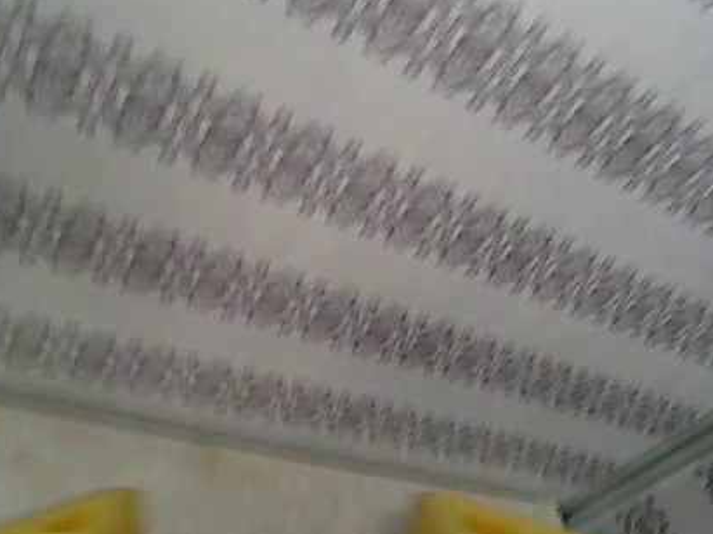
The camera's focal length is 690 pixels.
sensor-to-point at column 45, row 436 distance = 60.4 cm.
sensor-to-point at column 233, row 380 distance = 67.4 cm.
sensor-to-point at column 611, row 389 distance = 83.5 cm.
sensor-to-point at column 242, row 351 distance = 64.6 cm.
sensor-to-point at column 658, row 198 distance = 61.7 cm.
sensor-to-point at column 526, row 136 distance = 53.7 cm.
